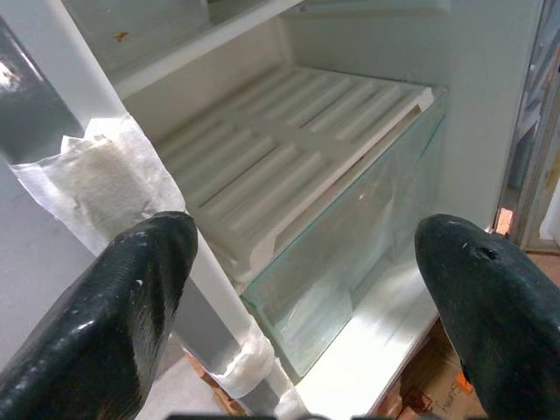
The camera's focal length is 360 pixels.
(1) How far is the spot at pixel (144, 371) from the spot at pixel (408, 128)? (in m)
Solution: 0.378 meters
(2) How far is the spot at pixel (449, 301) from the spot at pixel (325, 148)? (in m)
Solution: 0.279 meters
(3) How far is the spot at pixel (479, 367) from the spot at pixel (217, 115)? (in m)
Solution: 0.445 meters
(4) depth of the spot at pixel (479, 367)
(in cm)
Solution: 7.4 centimeters
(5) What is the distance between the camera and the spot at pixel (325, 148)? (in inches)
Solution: 13.8 inches
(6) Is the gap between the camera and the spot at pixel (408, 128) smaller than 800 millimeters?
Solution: yes
